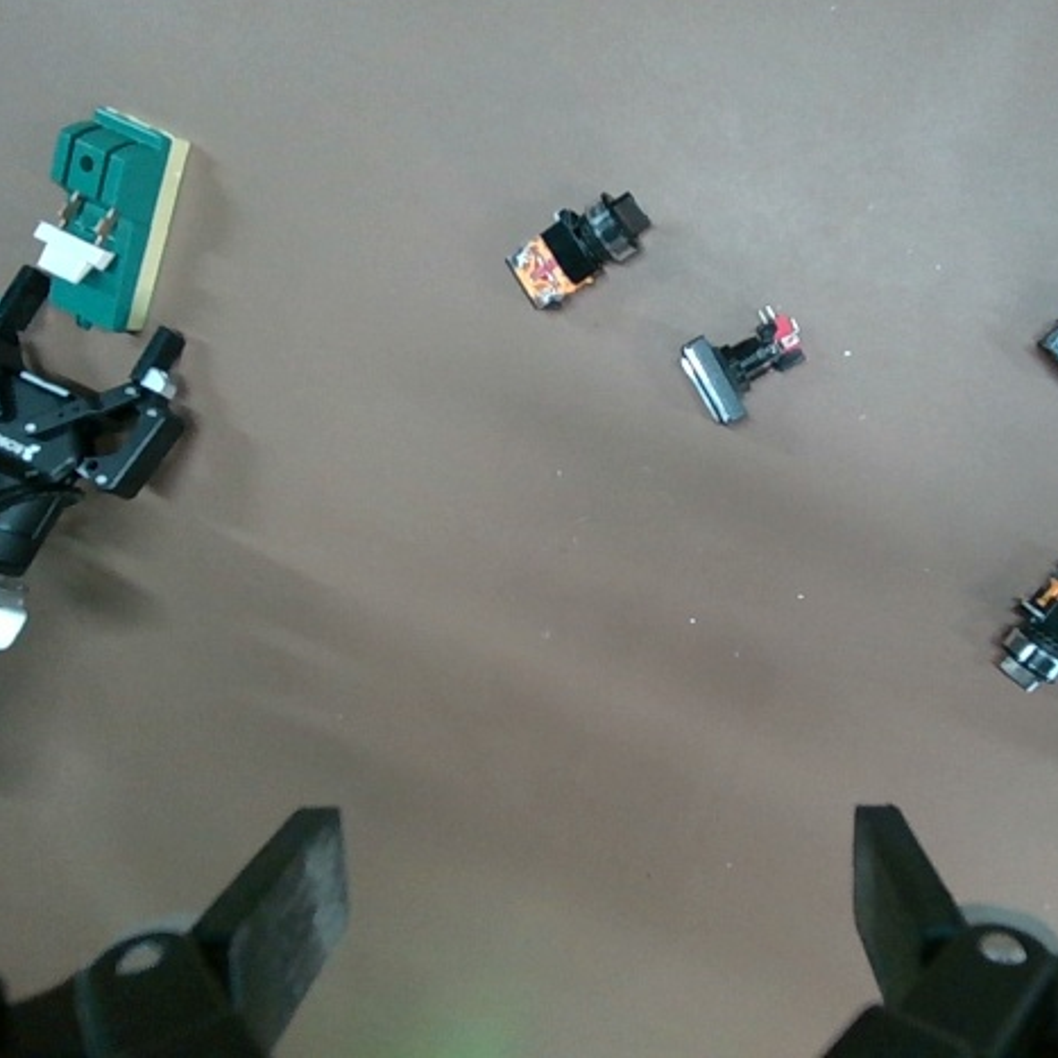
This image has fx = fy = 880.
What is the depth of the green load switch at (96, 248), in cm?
51.3
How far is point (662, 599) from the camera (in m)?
0.542
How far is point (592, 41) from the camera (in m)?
0.477
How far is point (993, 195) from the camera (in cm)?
46.7
